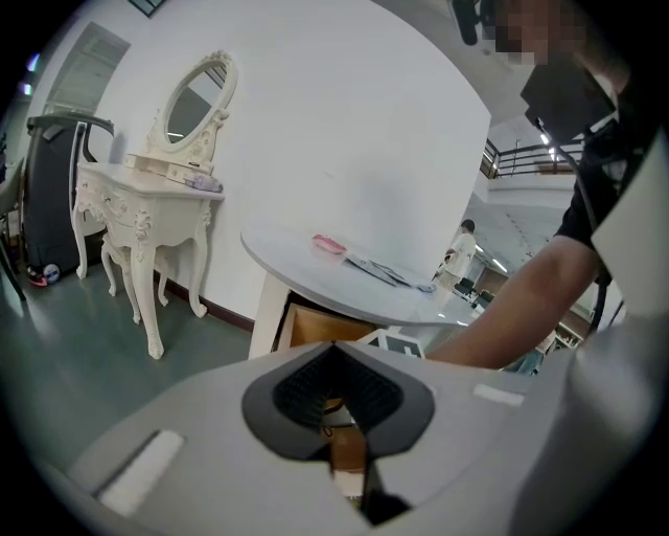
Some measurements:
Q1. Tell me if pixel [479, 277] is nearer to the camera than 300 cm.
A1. no

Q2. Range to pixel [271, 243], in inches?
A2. approximately 11.0 in

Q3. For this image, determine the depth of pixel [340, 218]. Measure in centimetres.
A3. approximately 72.9 cm

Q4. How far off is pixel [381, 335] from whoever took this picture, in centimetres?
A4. approximately 16.1 cm

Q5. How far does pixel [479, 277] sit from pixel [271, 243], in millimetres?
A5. approximately 8134 mm

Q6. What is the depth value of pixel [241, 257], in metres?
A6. approximately 0.768 m

